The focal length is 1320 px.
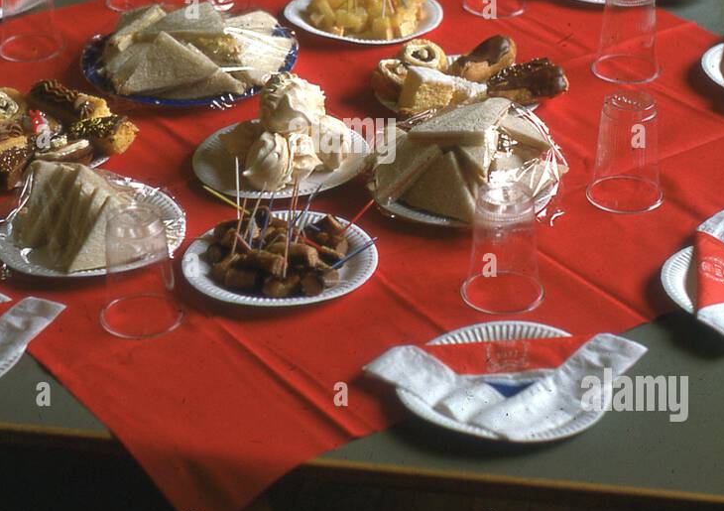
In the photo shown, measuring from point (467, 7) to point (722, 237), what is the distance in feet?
2.36

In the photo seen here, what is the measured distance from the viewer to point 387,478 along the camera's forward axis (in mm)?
1222

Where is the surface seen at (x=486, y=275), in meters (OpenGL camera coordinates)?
(0.14, -0.02, -1.46)

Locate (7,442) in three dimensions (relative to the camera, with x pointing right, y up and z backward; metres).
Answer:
(-0.34, -0.18, -1.27)

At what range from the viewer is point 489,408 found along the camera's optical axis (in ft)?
4.18

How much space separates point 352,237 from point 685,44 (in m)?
0.72

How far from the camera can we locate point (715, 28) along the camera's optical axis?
2.00 m

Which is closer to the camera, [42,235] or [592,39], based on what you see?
[42,235]

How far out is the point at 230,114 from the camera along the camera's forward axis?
5.91 feet

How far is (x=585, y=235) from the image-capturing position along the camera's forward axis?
60.0 inches

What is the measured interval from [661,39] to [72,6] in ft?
3.05

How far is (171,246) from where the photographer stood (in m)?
1.51

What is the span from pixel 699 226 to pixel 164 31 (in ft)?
2.59

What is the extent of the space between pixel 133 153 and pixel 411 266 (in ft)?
1.44

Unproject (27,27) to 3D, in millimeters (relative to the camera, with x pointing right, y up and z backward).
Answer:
(-512, 348, -1998)

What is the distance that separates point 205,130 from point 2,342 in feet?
1.64

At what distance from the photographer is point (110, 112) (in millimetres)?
1757

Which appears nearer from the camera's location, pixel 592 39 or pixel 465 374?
pixel 465 374

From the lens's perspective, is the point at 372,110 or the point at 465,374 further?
the point at 372,110

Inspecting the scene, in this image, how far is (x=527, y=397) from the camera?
1283 millimetres

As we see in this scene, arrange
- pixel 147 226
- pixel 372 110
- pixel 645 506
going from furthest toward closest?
pixel 372 110 > pixel 147 226 > pixel 645 506

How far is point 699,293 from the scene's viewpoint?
1.40m

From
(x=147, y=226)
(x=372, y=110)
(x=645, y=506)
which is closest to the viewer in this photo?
(x=645, y=506)
